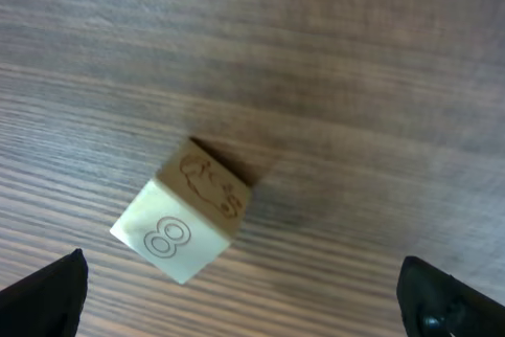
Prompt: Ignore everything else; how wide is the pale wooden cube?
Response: 3.0 centimetres

